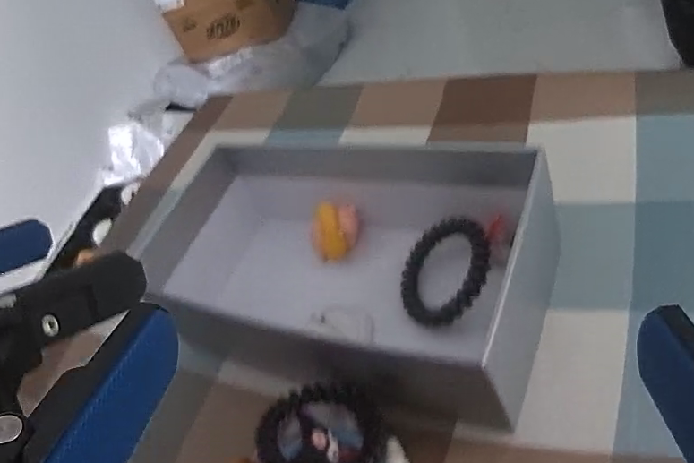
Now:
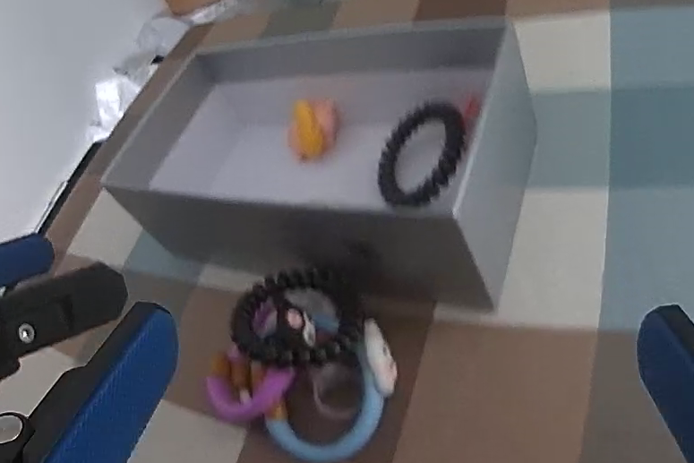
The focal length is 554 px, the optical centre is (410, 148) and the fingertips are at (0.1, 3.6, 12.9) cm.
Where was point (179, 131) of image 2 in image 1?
[201, 224]
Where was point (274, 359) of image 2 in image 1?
out of view
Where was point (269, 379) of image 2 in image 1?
out of view
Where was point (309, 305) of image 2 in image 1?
[332, 419]
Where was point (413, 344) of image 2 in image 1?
[432, 460]
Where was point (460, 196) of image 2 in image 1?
[488, 347]
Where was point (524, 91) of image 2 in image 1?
[549, 210]
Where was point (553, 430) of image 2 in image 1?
out of view
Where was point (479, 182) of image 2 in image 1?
[505, 322]
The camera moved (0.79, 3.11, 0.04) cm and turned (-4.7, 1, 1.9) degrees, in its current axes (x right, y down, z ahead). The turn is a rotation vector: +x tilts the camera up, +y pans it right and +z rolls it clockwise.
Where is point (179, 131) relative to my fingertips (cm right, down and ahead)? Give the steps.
In image 1: (201, 224)
Lens distortion: too large to triangulate
Estimated depth ≈ 28.2 cm
Right of the camera ≈ -12.5 cm
Down from the camera ≈ -0.9 cm
Offset = (right, down, depth) − fingertips = (-12.5, -0.9, 28.2) − (0.1, 3.6, 12.9) = (-12.6, -4.5, 15.3) cm
Would the fingertips close on that exact spot? no
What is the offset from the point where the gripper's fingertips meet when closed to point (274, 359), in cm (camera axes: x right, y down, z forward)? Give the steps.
In image 1: out of view, so can't triangulate
Estimated depth ≈ 17.5 cm
Right of the camera ≈ -4.6 cm
Down from the camera ≈ 7.2 cm
Offset = (right, down, depth) − fingertips = (-4.6, 7.2, 17.5) − (0.1, 3.6, 12.9) = (-4.7, 3.6, 4.6) cm
Would the fingertips close on that exact spot? no
